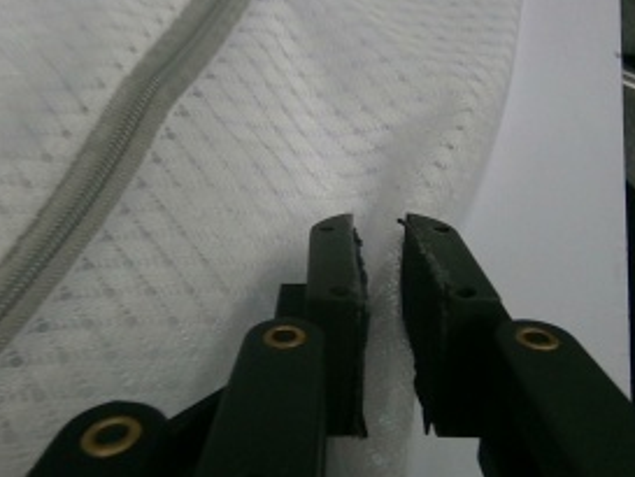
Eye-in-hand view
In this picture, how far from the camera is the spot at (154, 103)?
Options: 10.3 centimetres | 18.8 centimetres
10.3 centimetres
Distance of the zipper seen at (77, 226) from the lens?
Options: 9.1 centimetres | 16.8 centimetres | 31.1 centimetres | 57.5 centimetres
9.1 centimetres
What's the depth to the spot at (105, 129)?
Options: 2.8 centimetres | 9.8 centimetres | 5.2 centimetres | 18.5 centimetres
9.8 centimetres
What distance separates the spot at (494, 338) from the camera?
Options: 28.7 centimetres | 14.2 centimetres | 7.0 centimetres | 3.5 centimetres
7.0 centimetres
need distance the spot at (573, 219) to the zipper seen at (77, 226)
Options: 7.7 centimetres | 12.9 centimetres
12.9 centimetres
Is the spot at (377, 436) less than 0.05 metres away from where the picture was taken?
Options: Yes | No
No
